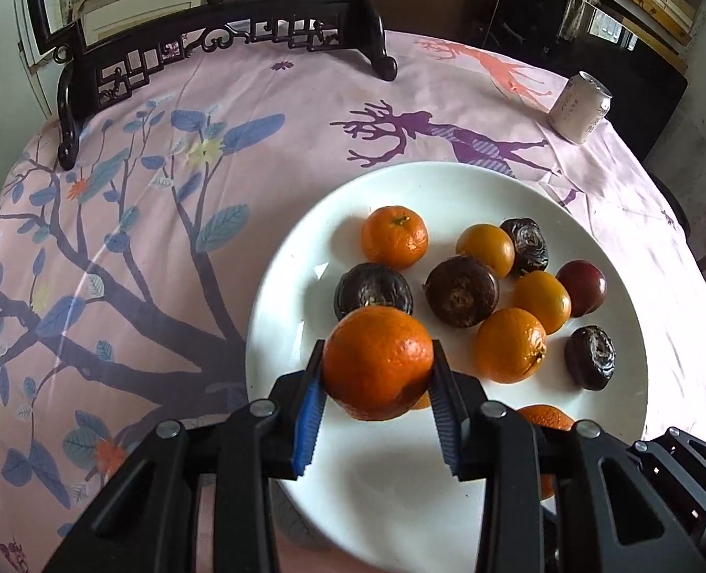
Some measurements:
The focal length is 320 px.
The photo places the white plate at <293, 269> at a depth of 160 mm.
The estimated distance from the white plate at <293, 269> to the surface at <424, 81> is 310 mm.
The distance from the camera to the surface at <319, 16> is 277 mm.
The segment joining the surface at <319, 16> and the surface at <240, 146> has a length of 212 mm.
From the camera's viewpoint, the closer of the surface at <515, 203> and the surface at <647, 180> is the surface at <515, 203>.
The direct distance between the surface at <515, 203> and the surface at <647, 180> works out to 339 mm.
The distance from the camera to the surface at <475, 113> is 301 mm.
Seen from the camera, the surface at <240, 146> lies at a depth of 230 mm.
